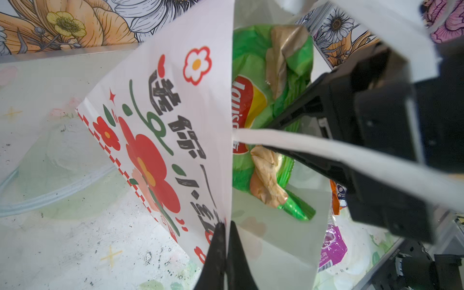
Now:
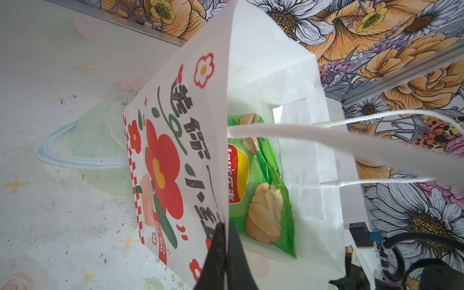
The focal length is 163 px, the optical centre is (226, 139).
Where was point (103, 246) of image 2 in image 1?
[84, 270]
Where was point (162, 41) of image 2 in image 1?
[83, 55]
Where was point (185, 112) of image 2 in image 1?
moved
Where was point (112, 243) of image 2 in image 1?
[93, 264]
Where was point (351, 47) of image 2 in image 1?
out of view
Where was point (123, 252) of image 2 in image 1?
[108, 269]
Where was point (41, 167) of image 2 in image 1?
out of view
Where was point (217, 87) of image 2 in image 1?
moved
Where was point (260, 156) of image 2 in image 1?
hidden
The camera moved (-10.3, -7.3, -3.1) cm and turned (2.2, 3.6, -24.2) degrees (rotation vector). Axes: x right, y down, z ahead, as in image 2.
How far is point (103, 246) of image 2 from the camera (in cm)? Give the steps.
Same point in image 1: (84, 270)
Lens distortion: small, but non-square pixels can throw off triangulation
Depth by eye ~ 27.2 cm
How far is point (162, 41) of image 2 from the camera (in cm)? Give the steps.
Same point in image 1: (83, 55)
Lens distortion: small, but non-square pixels can throw off triangulation
Depth by eye ~ 41.9 cm
